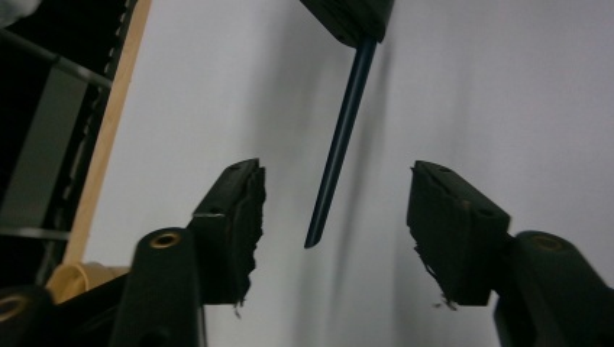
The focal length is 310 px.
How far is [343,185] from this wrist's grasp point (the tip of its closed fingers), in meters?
0.087

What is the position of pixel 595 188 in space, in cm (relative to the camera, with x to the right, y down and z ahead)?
(12.4, 0.7, 13.3)

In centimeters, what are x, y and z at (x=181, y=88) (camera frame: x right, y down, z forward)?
(-13.3, -9.1, 33.6)

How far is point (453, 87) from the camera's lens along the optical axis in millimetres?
177

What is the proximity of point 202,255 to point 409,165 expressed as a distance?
0.136 metres

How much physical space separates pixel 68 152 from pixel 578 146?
178.7 cm

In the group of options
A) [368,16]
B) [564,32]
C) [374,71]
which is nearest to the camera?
[368,16]

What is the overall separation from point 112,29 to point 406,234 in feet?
6.704

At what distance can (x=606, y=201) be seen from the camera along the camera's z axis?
0.426 feet

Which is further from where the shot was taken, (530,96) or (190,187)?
(190,187)

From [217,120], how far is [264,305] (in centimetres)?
16.6

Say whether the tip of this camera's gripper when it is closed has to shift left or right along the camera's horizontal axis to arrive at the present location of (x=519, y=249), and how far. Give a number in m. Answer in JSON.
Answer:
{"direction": "right", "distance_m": 0.035}

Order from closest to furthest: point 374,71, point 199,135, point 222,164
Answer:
point 374,71
point 222,164
point 199,135

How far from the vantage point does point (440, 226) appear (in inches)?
3.32

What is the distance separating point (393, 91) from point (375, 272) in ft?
0.363

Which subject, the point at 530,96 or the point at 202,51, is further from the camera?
the point at 202,51

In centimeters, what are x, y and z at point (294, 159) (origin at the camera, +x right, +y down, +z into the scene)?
(-0.8, -1.0, 22.6)

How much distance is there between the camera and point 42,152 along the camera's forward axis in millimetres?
1361

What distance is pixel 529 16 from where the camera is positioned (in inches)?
6.52

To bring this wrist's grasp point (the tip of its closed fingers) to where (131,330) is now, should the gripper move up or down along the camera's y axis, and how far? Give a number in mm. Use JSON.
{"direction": "down", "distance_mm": 18}

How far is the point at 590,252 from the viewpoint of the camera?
12.8cm

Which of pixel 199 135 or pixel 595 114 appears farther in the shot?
pixel 199 135

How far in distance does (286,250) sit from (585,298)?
0.170m

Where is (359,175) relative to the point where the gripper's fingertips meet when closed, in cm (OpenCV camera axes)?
(2.3, -0.5, 8.2)

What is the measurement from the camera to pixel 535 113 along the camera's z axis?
0.152 metres

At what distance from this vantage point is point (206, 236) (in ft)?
0.241

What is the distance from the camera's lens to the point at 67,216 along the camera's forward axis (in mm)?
1424
